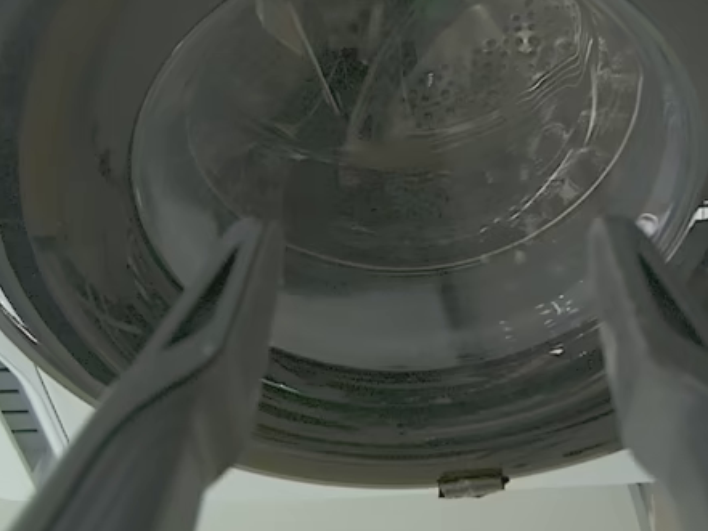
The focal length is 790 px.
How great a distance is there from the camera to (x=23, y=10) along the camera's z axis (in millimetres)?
318

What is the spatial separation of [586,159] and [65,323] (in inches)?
12.40

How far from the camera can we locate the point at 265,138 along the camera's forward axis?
449mm

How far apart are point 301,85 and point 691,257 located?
0.244m

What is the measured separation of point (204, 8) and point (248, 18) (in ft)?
0.162

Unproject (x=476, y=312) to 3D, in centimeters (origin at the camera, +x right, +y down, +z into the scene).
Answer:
(8.3, 3.2, 54.4)

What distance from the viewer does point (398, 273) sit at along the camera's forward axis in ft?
1.728

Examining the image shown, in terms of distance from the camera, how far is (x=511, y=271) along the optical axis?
52.8 cm

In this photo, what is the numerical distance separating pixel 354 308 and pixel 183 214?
13.7 cm

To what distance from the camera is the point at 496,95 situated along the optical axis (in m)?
0.442

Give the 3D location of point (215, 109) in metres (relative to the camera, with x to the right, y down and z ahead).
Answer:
(-0.073, -0.082, 0.420)

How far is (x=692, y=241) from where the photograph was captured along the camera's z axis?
445mm

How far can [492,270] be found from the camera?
0.528m

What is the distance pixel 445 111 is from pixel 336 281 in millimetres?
140

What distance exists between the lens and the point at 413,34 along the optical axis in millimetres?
413

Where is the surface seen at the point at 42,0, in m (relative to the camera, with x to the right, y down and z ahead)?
(-0.123, -0.105, 0.316)

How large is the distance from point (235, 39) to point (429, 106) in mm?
119

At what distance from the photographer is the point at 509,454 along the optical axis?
1.814ft
